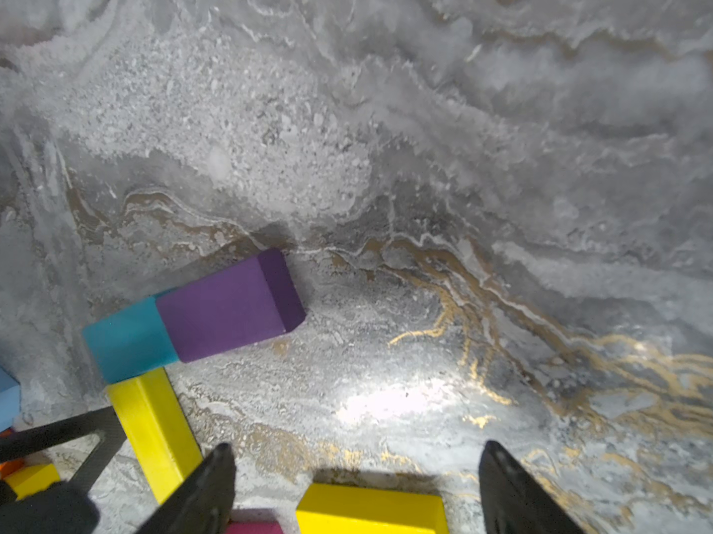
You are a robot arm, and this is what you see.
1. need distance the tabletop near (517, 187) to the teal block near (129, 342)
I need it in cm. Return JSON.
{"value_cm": 17.5}
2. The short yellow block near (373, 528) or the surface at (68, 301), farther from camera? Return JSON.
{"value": "surface at (68, 301)"}
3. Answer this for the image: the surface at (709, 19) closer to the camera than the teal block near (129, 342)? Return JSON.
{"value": true}
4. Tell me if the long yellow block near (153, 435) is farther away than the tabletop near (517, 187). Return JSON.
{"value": true}
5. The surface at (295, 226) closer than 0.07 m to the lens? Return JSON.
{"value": false}
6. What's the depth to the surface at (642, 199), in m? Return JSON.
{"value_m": 0.090}
